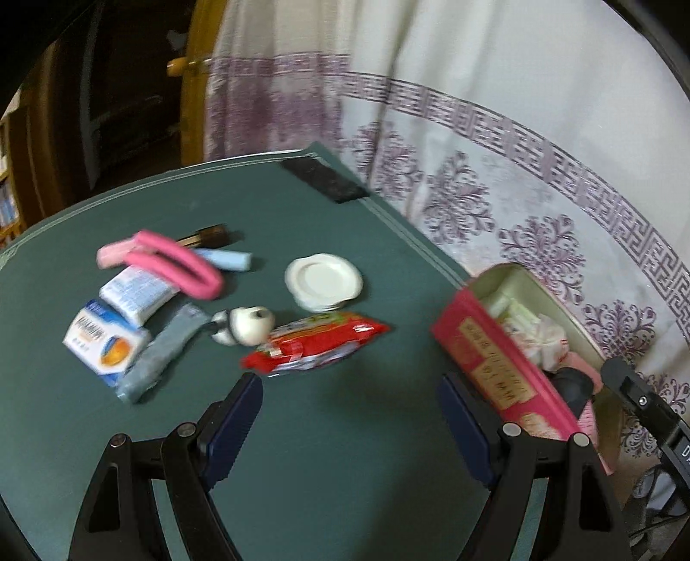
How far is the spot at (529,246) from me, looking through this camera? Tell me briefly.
It's roughly 28.3 centimetres from the lens.
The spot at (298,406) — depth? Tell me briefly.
Its depth is about 18.4 centimetres.
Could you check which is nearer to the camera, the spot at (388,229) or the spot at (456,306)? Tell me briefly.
the spot at (456,306)
